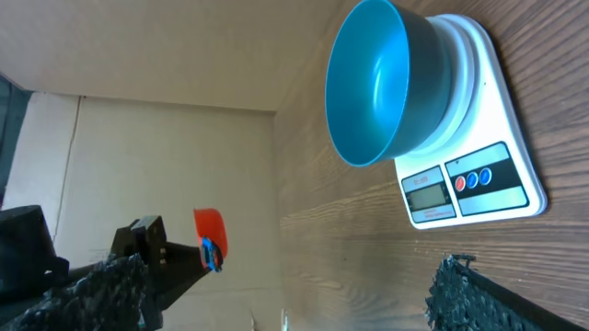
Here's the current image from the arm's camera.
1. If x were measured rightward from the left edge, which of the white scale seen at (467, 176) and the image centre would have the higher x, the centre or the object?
the object
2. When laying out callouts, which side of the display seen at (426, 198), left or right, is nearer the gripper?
left
